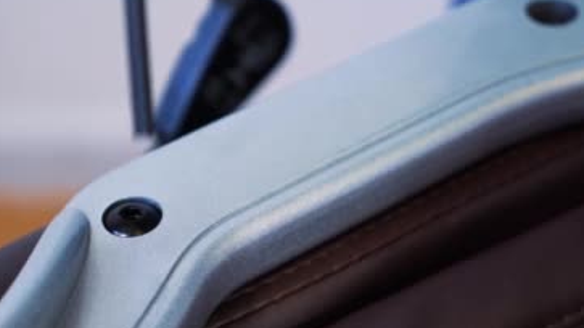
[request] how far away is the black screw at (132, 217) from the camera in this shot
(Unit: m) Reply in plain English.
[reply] From the viewpoint of this photo, the black screw at (132, 217) is 0.362 m away.
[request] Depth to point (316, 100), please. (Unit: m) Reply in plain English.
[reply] The camera is separated from point (316, 100) by 0.392 m.
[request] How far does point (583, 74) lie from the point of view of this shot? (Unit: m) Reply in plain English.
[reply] Along the camera's viewing axis, point (583, 74) is 0.403 m out.
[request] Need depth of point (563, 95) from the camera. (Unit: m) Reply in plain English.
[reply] Relative to the camera, point (563, 95) sits at a depth of 0.399 m.
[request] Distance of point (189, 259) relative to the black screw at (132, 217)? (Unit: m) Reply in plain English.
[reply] The straight-line distance between the black screw at (132, 217) and point (189, 259) is 0.018 m.
